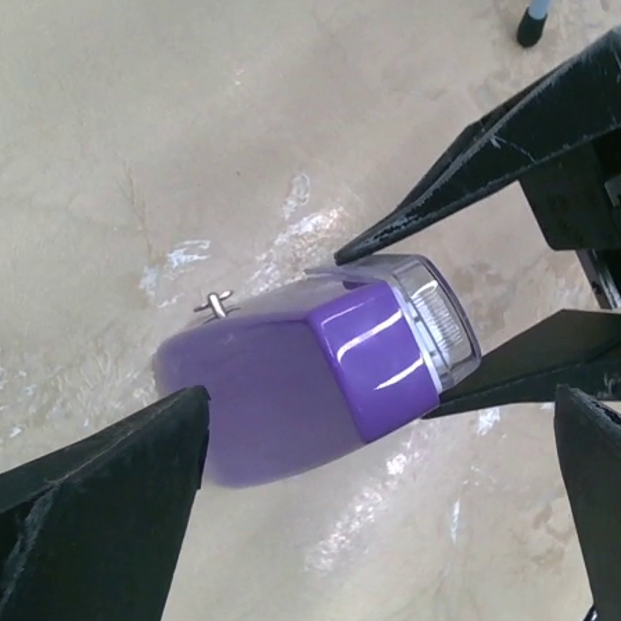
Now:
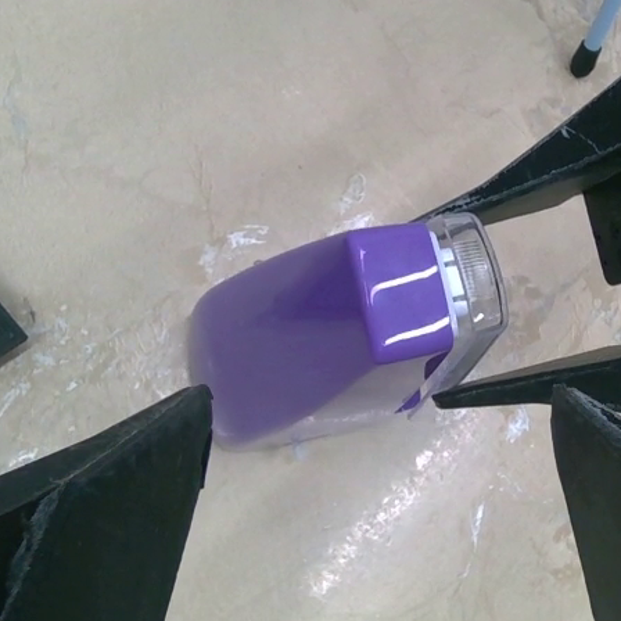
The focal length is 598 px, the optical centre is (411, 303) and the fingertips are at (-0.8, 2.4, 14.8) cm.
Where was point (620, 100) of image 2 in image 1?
[551, 108]
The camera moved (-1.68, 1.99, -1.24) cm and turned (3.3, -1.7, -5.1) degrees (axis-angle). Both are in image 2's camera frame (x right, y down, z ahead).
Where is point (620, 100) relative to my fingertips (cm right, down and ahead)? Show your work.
Same point in image 1: (551, 108)
Lens distortion: small
With the camera's turn undone = (551, 108) rotated by (-3.3, 1.7, 5.1) degrees = (583, 158)
Shift in y = 158 - 100 = 58 px
Pixels from centre = 158 - 303 = -145 px
Depth = (focal length * move down - pixels from centre * move ahead) / shift = (598 * 1.99 - (-145) * (-1.24)) / 58 = (1190.02 - 179.8) / 58 = 1010.22 / 58 = 17.4 cm
Right of the camera = (x - centre x) * depth / focal length = (620 - 411) * 17.4 / 598 = 6.1 cm
Down from the camera = (y - centre y) * depth / focal length = (100 - 303) * 17.4 / 598 = -5.9 cm
Offset = (right, down, depth) - fingertips = (6.1, -5.9, 17.4) - (-0.8, 2.4, 14.8) = (6.9, -8.3, 2.6) cm
Would the fingertips close on that exact spot? no
